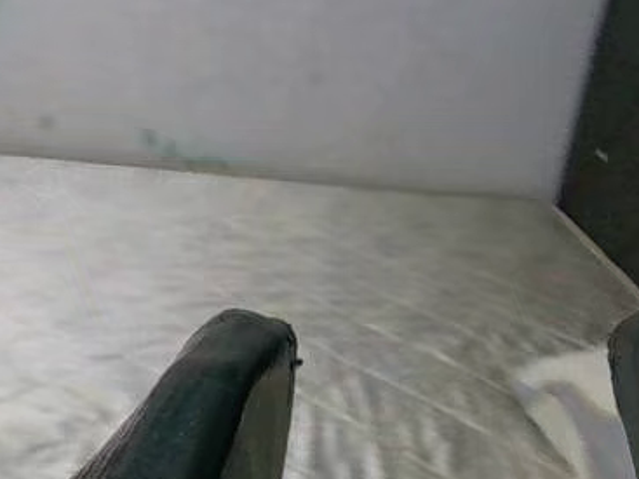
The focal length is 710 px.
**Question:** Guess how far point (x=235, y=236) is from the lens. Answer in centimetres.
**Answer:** 114.5

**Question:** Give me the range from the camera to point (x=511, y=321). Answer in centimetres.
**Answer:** 96.9

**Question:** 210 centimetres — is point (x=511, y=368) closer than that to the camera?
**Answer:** Yes

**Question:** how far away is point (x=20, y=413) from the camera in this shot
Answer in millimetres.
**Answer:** 715

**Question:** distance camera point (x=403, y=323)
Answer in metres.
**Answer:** 0.939

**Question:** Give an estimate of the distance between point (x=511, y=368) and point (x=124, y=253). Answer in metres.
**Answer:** 0.568

